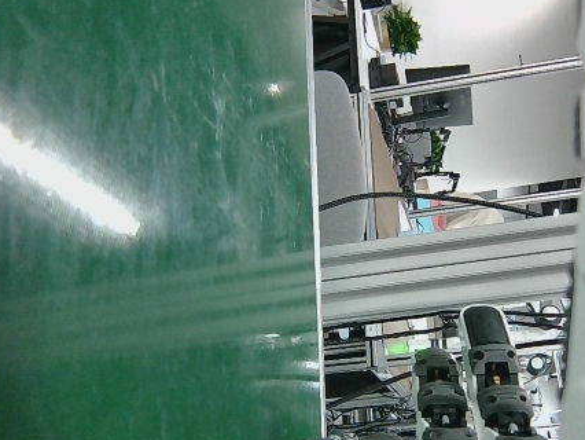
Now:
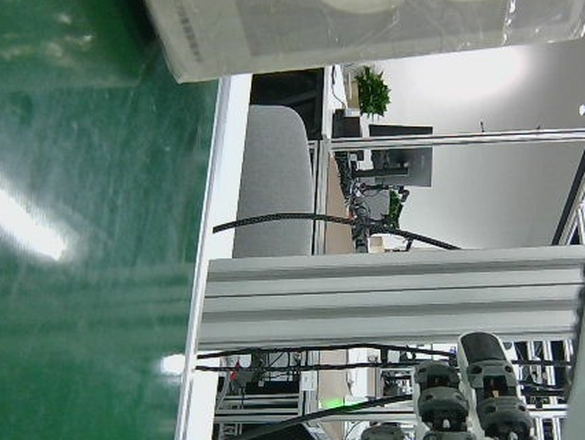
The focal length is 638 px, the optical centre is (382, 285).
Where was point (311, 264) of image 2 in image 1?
[392, 246]
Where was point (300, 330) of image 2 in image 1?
[389, 304]
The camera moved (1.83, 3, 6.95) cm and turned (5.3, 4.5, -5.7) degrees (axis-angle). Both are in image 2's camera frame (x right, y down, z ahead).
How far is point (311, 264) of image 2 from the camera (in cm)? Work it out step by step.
In image 1: (392, 246)
Lens distortion: small
Corrected for the turn = (392, 246) rotated by (-5.3, -4.5, 5.7) degrees = (343, 304)
Disparity in y = 304 - 264 = 40 px
Pixels from centre = 304 - 285 = 19 px
Depth = (focal length * move down - pixels from centre * move ahead) / disparity = (638 * 3 - 19 * 6.95) / 40 = (1914 - 132.05) / 40 = 1781.95 / 40 = 44.5 cm
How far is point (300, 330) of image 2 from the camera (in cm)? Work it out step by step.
In image 1: (389, 304)
Lens distortion: small
Corrected for the turn = (389, 304) rotated by (-5.3, -4.5, 5.7) degrees = (334, 362)
Disparity in x = 334 - 300 = 34 px
Pixels from centre = 334 - 382 = -48 px
Depth = (focal length * move right - pixels from centre * move ahead) / disparity = (638 * 1.83 - (-48) * 6.95) / 34 = (1167.54 - (-333.6)) / 34 = 1501.14 / 34 = 44.2 cm
